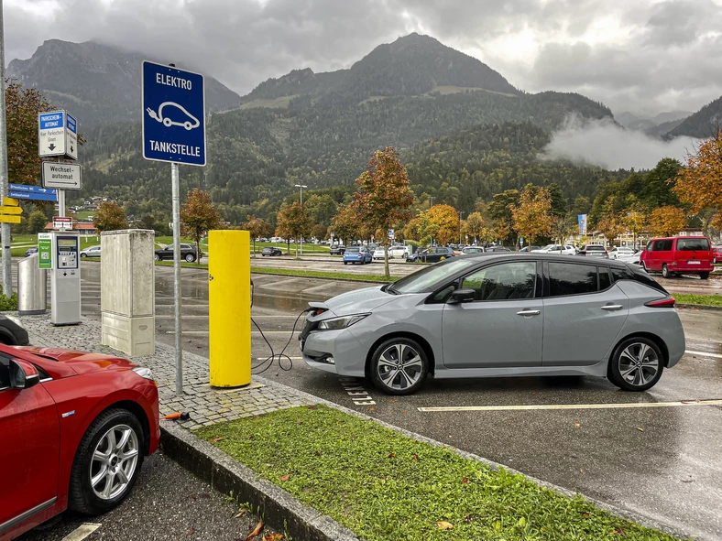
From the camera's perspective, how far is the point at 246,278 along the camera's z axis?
511cm

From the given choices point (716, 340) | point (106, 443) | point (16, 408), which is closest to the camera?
point (16, 408)

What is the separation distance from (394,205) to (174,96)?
1763cm

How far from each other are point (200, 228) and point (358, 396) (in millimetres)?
30975

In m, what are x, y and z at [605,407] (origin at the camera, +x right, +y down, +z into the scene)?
(2.70, 1.52, 5.01)

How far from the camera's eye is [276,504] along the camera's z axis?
9.06 ft

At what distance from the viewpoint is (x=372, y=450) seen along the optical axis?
345 centimetres

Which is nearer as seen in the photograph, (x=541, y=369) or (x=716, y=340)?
(x=541, y=369)

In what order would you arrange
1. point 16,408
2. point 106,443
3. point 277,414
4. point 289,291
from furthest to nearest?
point 289,291 → point 277,414 → point 106,443 → point 16,408

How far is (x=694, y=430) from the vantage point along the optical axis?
173 inches

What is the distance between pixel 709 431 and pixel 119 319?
7514 millimetres

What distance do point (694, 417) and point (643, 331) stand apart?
1082mm

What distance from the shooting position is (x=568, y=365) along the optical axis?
5.40m

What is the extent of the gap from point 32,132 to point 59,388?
15559 millimetres

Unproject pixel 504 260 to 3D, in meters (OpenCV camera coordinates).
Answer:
(1.74, -0.12, 5.48)

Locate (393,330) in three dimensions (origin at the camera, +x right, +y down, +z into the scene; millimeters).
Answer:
(369, 687, 5133)

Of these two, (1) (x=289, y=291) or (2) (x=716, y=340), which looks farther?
(1) (x=289, y=291)

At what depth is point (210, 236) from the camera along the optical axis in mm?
5039

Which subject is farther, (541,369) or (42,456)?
(541,369)

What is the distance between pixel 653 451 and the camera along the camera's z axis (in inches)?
154

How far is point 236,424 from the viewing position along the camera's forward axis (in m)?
4.05

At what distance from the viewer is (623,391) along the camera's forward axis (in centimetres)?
559

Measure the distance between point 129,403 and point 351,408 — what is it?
2.34 meters
